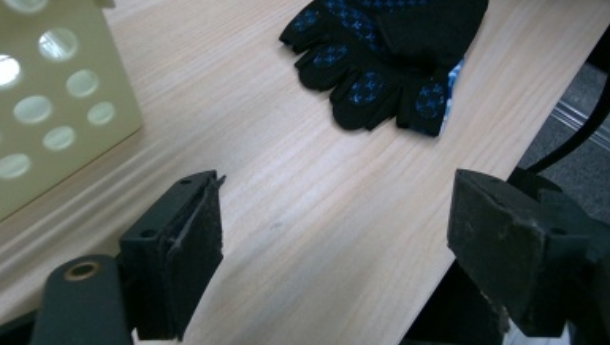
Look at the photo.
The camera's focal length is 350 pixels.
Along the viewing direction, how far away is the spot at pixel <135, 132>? About 14.2 cm.
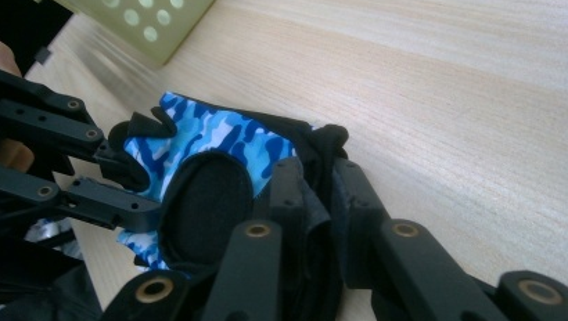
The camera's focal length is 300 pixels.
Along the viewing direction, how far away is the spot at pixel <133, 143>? About 14.5 cm.
